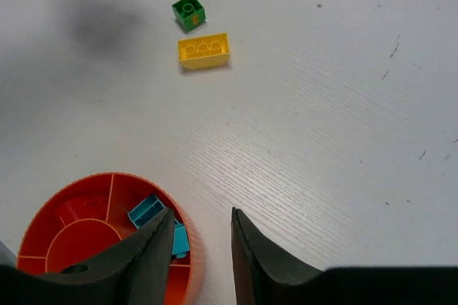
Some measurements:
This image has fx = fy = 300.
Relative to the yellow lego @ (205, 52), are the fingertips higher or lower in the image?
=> The fingertips are lower in the image.
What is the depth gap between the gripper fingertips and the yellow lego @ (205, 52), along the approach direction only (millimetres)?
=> Around 272 millimetres forward.
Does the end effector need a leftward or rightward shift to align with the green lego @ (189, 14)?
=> The answer is left.
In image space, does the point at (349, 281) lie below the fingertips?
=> Yes.
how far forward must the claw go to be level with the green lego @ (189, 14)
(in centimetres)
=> 33 centimetres.
